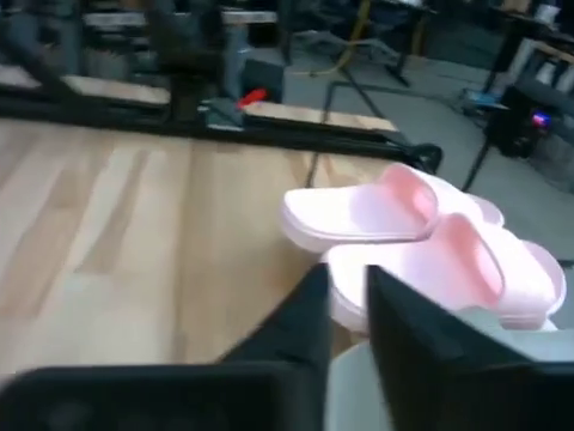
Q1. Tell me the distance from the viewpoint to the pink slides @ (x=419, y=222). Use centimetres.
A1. 37.8cm.

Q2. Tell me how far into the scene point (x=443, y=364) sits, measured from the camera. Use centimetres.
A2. 5.7cm.

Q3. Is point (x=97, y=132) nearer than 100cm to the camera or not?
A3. Yes.

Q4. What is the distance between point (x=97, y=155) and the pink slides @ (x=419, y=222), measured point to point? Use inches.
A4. 15.9in.

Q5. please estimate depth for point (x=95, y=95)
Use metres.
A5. 0.593m.

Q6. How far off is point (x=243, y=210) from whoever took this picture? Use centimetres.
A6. 47.1cm.

